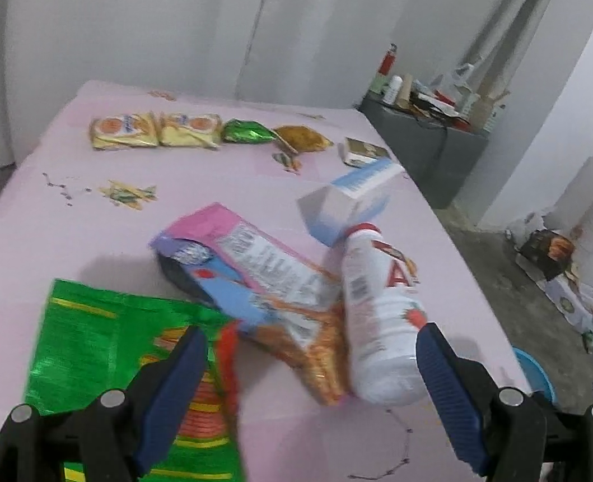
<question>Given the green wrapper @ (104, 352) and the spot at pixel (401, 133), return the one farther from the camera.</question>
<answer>Of the two, the green wrapper @ (104, 352) and the spot at pixel (401, 133), the farther is the spot at pixel (401, 133).</answer>
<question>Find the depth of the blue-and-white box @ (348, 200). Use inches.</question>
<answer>In camera coordinates, the blue-and-white box @ (348, 200) has a depth of 13.6 inches.</answer>
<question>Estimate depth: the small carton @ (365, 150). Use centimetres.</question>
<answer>The small carton @ (365, 150) has a depth from the camera of 53.3 centimetres.</answer>
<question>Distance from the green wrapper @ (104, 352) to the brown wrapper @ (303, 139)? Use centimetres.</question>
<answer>The real-world distance between the brown wrapper @ (303, 139) and the green wrapper @ (104, 352) is approximately 40.1 centimetres.</answer>
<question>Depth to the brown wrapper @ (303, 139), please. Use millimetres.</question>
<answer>The brown wrapper @ (303, 139) is at a depth of 503 millimetres.</answer>
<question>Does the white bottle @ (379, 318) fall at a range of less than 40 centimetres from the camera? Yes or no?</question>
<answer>Yes</answer>
